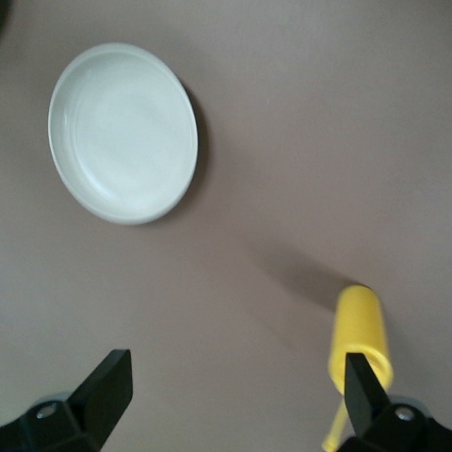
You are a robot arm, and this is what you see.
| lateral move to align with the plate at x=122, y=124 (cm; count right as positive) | -15.9 |
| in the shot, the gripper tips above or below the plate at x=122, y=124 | below |
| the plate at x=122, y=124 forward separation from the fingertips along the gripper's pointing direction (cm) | 29.4 |
